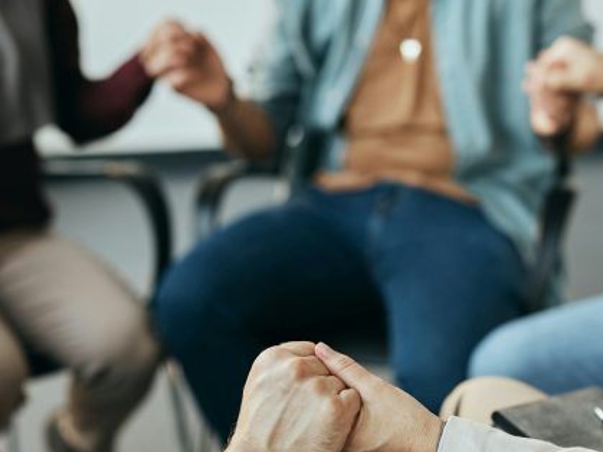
the tan sweater at column 397, row 107 distance from viewpoint: 358 centimeters
the blue jeans at column 340, row 288 z distance from camera: 340 centimeters
